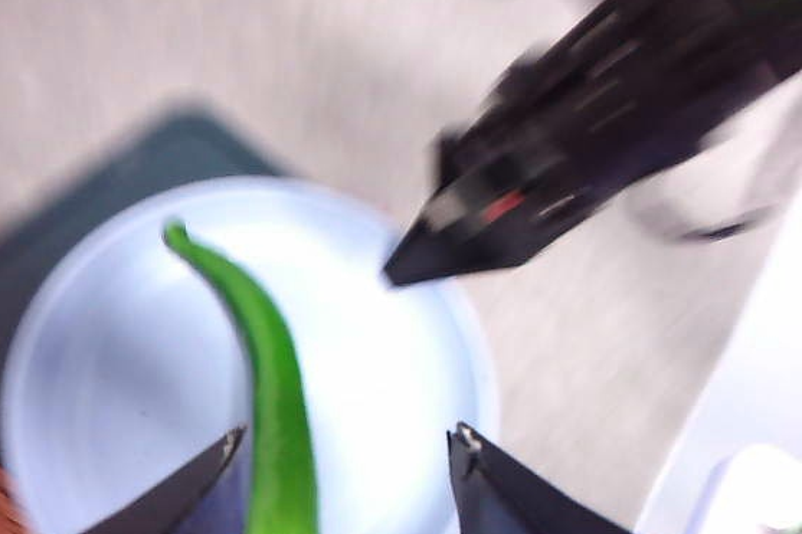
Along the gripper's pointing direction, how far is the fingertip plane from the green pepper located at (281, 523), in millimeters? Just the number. 95
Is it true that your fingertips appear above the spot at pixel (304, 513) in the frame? yes
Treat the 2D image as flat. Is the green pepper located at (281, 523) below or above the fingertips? below
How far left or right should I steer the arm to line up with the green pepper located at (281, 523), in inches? left by 1.1
